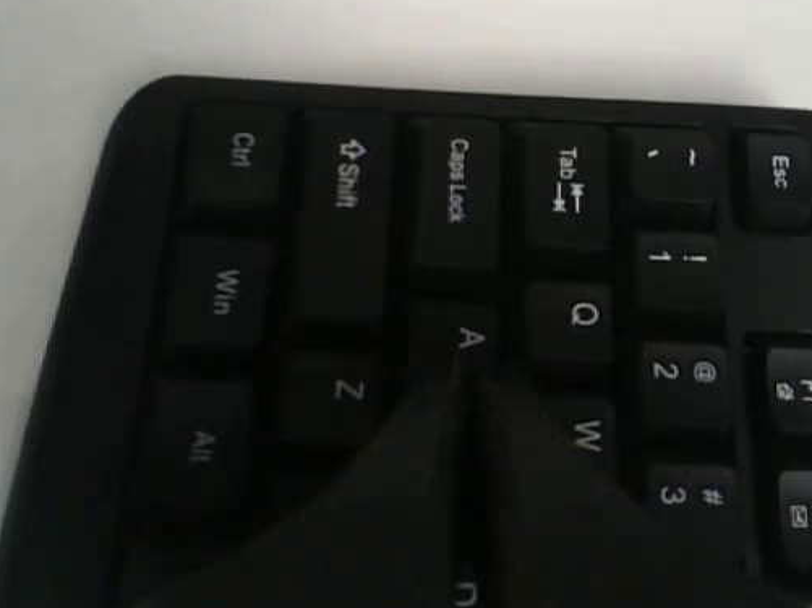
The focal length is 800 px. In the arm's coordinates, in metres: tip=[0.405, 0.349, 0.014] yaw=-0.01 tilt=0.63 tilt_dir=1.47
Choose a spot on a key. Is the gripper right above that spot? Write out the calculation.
Key: pixel (464, 334)
Spot straight below the gripper: (456, 453)
Gap right in the picture ~ -0.001 m
Gap up in the picture ~ 0.018 m
Picture right, in the arm's axes = (cos(yaw), sin(yaw)) = (cos(-0.01), sin(-0.01)) = (1.000, -0.010)
Picture up, in the arm's axes = (-sin(yaw), cos(yaw)) = (0.010, 1.000)
Move = gap right * picture right + gap up * picture up = -0.001 * (1.000, -0.010) + 0.018 * (0.010, 1.000) = (-0.001, 0.018) m
Goal = tip + move = (0.405, 0.349) + (-0.001, 0.018) = (0.404, 0.367) m
Distance to move = sqrt((-0.001)**2 + 0.018**2) = 0.018 m
Lined up (within 0.02 m)? 0.018 < 0.02, so yes
